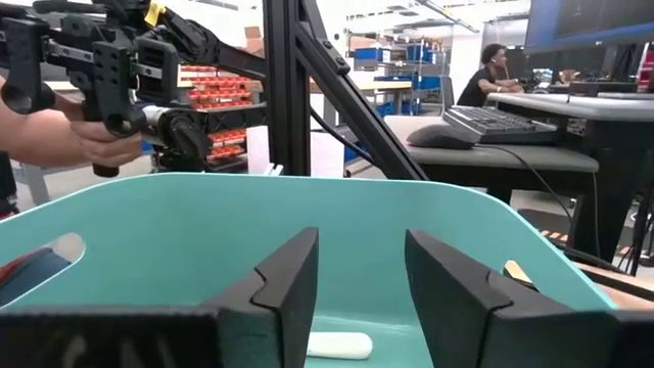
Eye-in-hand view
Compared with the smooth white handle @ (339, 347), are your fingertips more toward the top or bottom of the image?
Top

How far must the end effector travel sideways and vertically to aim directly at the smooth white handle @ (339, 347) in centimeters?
Left: 0.5 cm / down: 12.8 cm

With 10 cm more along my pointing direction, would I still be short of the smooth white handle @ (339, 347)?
No

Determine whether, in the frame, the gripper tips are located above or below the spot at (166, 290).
Above

